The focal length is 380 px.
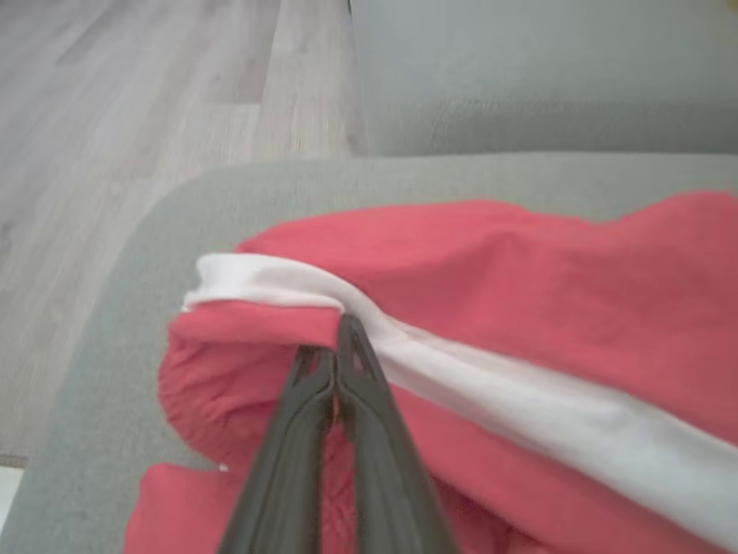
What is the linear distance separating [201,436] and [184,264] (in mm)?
147

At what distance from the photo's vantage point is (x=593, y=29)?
471 millimetres

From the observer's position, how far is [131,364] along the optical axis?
18.9 cm

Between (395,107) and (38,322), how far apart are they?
2.219 ft

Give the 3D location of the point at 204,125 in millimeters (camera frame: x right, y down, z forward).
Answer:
(-424, -394, 949)

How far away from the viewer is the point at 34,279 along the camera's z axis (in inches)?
24.98

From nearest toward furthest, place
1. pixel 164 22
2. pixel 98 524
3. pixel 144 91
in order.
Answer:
pixel 98 524, pixel 144 91, pixel 164 22

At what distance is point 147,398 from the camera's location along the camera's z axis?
0.176 metres

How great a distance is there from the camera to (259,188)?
28.1cm

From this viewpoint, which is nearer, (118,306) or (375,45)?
(118,306)

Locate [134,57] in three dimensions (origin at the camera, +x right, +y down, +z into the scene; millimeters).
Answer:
(-762, -721, 1168)

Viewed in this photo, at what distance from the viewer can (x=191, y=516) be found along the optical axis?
0.115 meters

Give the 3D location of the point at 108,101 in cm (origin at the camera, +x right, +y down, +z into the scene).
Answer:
(-73.3, -49.7, 100.1)

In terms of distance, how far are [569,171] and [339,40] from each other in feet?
4.091

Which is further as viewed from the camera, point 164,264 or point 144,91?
point 144,91

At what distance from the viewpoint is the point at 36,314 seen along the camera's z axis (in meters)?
0.593

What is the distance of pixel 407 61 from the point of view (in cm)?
48.8

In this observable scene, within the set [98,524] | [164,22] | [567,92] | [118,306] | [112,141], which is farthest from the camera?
[164,22]

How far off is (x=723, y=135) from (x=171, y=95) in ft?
3.864

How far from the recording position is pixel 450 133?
1.433 feet

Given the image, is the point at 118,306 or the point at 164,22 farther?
the point at 164,22

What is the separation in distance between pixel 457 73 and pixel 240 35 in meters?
1.178

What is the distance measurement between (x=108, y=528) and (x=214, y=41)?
1.490 meters
